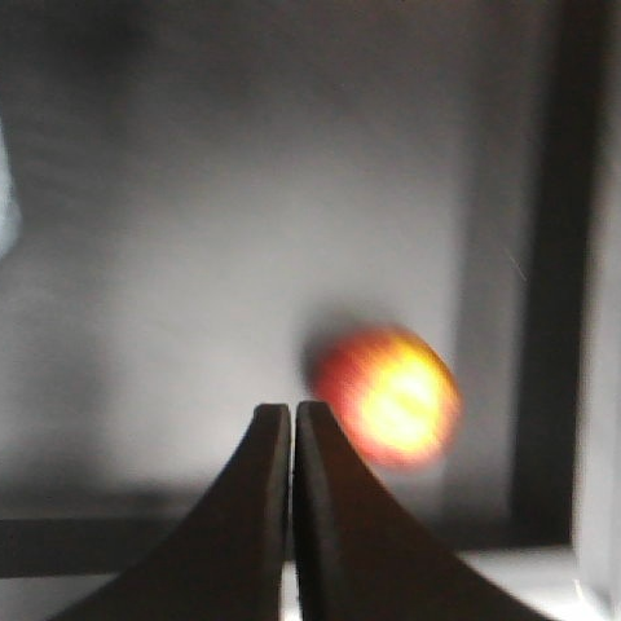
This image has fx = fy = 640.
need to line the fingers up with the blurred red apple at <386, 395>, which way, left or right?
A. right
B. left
A
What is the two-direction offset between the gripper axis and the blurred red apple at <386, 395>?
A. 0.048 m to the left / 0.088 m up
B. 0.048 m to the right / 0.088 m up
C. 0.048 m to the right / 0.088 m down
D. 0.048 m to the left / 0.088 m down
C
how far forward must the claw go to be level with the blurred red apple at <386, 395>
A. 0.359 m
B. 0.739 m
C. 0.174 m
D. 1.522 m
C
